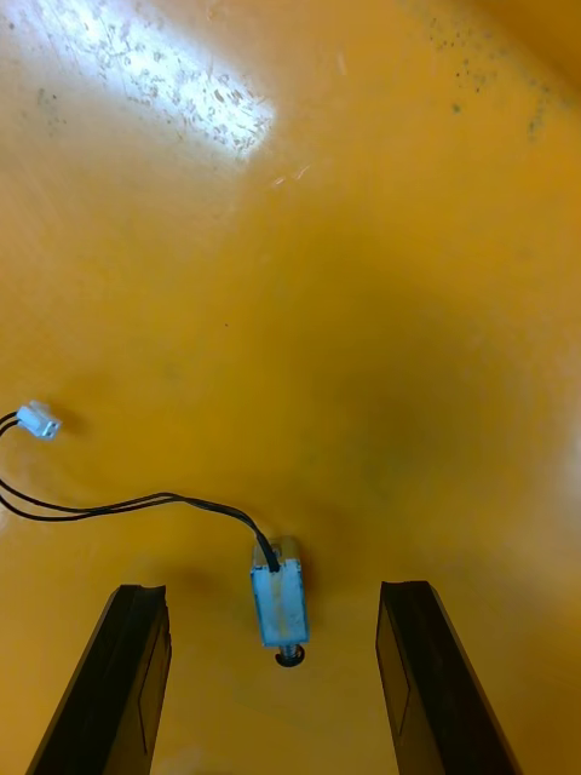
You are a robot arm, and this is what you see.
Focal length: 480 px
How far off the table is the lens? 3.8 in
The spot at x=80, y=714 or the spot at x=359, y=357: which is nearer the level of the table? the spot at x=359, y=357
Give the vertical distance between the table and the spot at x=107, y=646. 1.1 in
